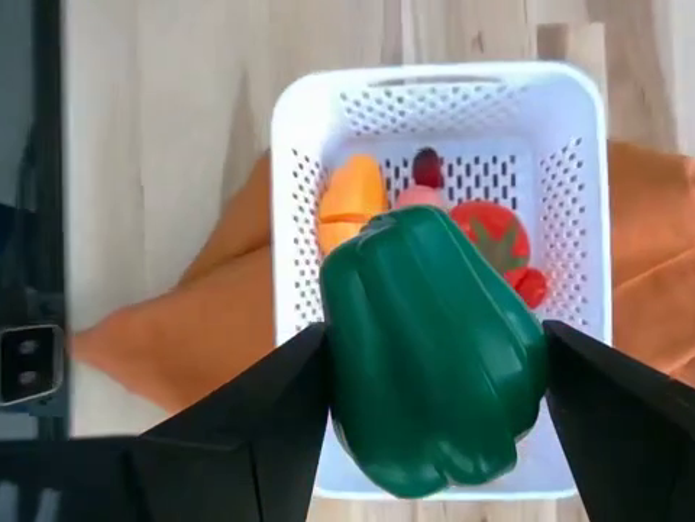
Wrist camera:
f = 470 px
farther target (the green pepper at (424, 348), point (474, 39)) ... Point (474, 39)
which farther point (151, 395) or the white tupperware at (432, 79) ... Point (151, 395)
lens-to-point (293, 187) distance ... 236 millimeters
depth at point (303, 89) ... 218 millimeters
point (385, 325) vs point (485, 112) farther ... Point (485, 112)
